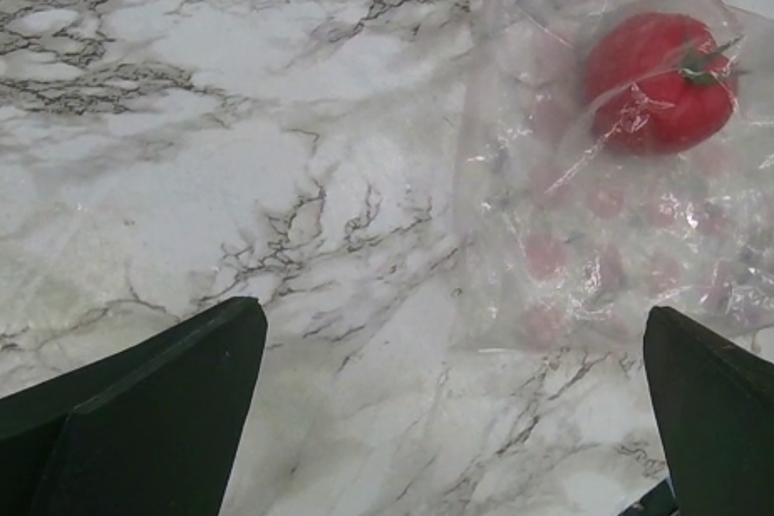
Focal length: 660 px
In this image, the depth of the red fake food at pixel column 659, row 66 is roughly 33.8 centimeters.
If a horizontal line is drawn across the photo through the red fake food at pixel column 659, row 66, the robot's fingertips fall below it.
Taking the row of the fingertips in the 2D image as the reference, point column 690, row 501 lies below it.
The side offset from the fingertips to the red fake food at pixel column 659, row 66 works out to 10.1 centimeters to the right.
